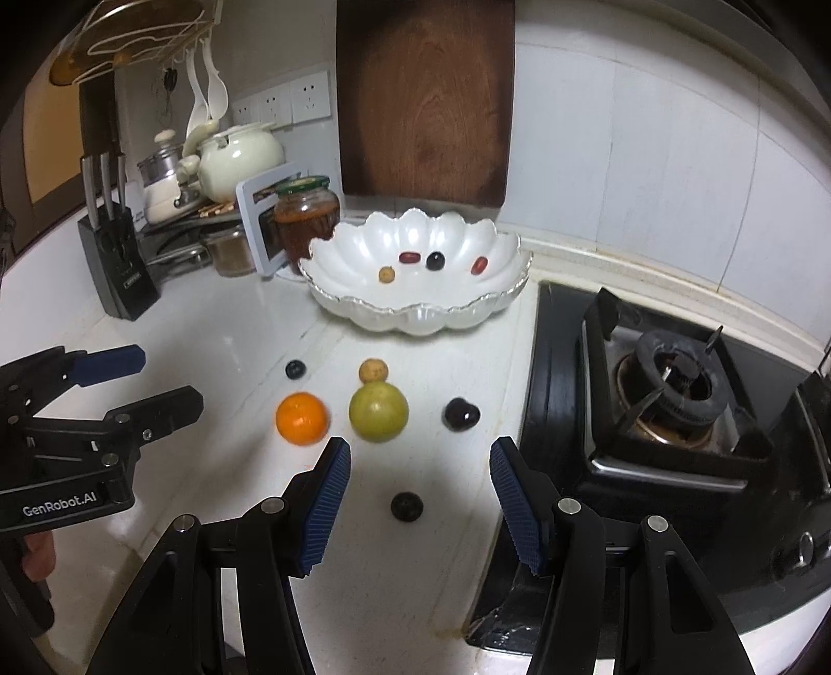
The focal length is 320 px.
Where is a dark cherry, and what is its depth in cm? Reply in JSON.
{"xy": [460, 416], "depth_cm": 25.0}
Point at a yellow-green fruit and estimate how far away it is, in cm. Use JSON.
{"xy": [379, 411], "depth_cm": 23.4}
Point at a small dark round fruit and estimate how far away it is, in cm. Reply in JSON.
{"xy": [408, 507], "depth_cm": 20.1}
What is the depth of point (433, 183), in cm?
42.7
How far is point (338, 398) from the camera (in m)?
0.29
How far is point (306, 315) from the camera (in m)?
0.39
